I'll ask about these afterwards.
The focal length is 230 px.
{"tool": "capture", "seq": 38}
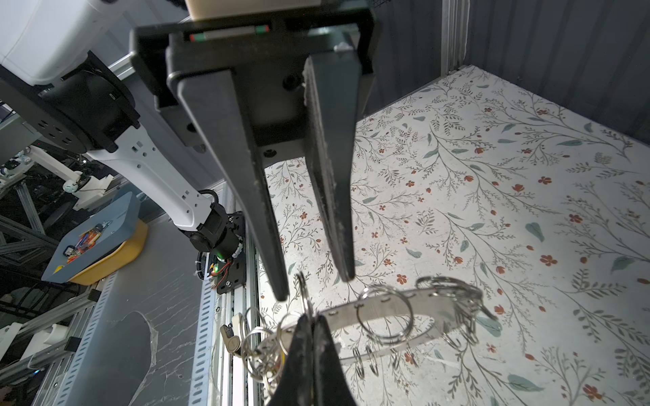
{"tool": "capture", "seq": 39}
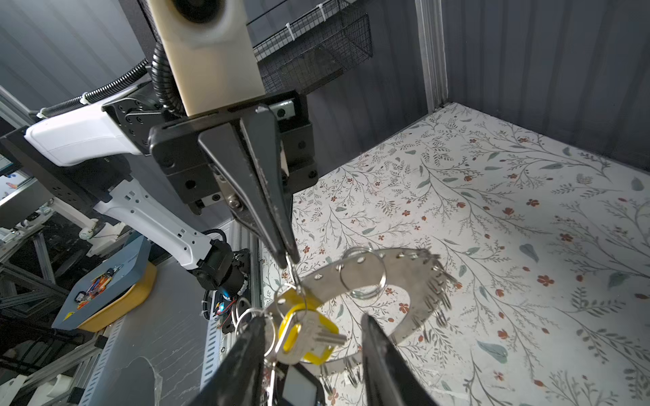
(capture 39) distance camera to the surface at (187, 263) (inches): 18.2
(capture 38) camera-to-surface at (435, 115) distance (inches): 23.0
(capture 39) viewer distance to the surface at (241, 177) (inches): 4.6
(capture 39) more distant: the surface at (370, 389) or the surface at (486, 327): surface at (486, 327)
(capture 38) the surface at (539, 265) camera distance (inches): 12.8
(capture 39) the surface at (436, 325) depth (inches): 13.8
